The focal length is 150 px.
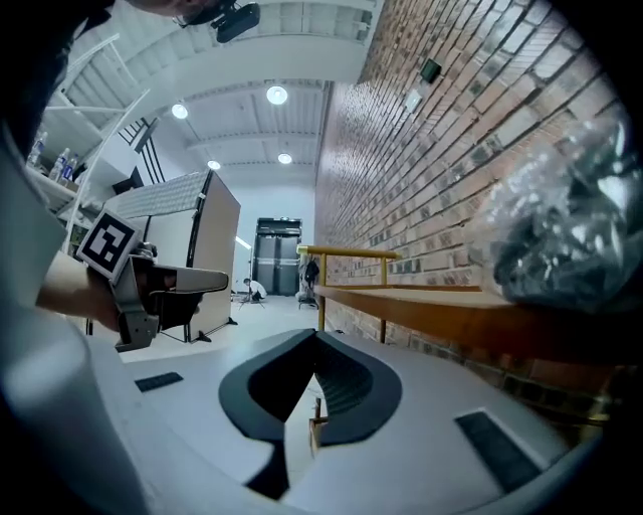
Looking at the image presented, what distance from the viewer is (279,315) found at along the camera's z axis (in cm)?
268.4

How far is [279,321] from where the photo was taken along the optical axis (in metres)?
2.266

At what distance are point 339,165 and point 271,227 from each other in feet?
14.923

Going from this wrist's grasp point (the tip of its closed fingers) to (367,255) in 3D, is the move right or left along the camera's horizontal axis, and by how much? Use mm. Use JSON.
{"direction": "right", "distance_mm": 178}

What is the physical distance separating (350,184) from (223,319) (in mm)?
2182

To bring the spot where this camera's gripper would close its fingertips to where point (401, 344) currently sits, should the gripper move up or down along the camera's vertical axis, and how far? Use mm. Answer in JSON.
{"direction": "down", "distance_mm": 321}

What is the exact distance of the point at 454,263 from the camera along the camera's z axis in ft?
1.113

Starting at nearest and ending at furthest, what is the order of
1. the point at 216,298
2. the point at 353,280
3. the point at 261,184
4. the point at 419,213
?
the point at 419,213, the point at 353,280, the point at 216,298, the point at 261,184

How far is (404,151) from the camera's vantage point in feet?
1.768

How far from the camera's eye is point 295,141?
4.959m

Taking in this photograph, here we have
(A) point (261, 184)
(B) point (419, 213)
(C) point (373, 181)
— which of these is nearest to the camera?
(B) point (419, 213)

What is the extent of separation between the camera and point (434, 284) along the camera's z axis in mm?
410

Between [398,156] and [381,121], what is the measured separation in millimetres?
355

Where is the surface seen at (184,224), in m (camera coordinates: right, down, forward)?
(-1.303, -0.298, 1.204)

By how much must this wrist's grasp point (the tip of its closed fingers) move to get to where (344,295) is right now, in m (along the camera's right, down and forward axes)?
(0.047, 0.006, 0.109)

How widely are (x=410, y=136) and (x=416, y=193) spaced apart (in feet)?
0.868

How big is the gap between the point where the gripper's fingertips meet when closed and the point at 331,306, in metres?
2.034

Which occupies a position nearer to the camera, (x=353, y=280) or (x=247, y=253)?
(x=353, y=280)

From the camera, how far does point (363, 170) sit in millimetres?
1027

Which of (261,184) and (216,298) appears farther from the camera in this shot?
(261,184)

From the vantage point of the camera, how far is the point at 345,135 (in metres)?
1.512

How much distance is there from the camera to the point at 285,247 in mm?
5857

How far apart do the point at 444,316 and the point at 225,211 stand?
2.124m

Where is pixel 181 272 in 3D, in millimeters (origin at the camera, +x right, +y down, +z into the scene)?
(-151, 19, 136)

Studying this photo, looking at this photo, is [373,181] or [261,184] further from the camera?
[261,184]

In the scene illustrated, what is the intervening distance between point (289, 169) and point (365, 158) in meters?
6.327

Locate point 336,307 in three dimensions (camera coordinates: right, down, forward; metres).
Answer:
(0.233, 0.622, 1.737)
